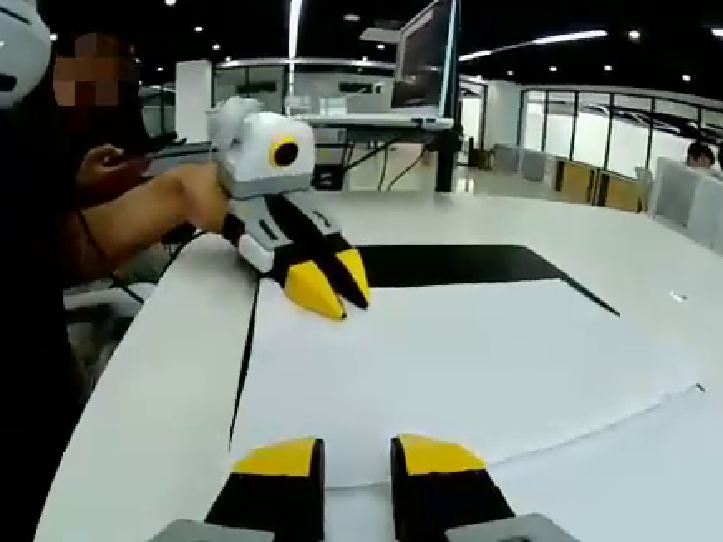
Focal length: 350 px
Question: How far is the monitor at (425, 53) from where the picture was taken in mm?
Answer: 562 mm from the camera.

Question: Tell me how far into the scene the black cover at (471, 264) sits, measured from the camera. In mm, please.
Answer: About 354 mm from the camera.

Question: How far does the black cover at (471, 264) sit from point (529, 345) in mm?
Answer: I'd say 147 mm.

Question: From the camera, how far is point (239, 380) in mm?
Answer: 181 mm.

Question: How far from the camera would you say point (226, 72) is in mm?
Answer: That's 5351 mm.

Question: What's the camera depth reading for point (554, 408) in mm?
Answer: About 161 mm.

